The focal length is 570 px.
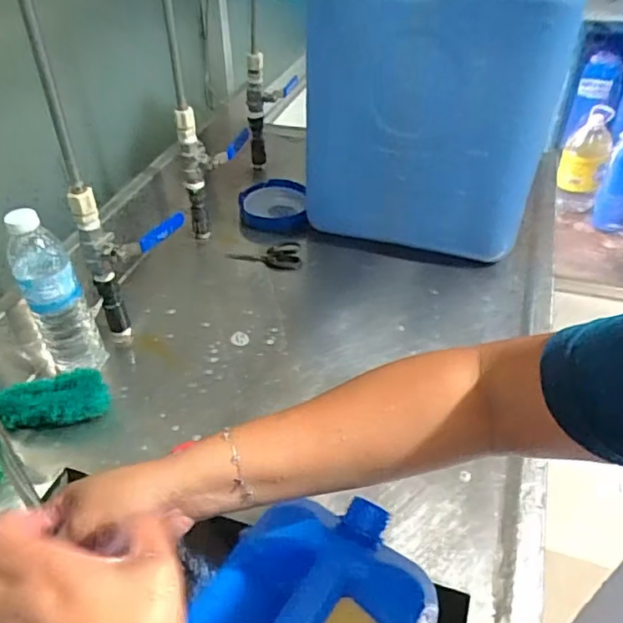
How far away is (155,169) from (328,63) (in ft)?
1.042

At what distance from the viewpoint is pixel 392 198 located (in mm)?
837

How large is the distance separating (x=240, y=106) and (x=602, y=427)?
94.9cm

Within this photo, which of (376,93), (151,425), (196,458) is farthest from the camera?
(376,93)

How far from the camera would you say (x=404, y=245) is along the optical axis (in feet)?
2.880

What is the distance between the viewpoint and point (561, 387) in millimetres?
329

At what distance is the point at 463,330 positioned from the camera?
0.767 metres

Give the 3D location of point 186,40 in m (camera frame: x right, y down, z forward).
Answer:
(-0.219, -0.471, 1.036)

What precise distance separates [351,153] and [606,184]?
6.730ft

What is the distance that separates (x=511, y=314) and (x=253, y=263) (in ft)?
1.222

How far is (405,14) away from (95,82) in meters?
0.536

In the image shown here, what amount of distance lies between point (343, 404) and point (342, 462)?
3.9cm

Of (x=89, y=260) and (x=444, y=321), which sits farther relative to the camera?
(x=444, y=321)

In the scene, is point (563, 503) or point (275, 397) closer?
point (563, 503)

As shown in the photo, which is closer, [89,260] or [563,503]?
[563,503]

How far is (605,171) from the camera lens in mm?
2479

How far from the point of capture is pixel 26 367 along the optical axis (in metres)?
0.713

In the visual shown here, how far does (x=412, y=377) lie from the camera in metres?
0.391

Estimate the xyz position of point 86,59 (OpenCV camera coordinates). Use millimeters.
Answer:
(-359, -398, 936)

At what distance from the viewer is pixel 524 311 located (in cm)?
79.2

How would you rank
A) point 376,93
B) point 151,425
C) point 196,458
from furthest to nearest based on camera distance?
point 376,93, point 151,425, point 196,458

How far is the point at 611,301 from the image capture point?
216.9 centimetres

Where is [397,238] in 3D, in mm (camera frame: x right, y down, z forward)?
(127, -108, 875)
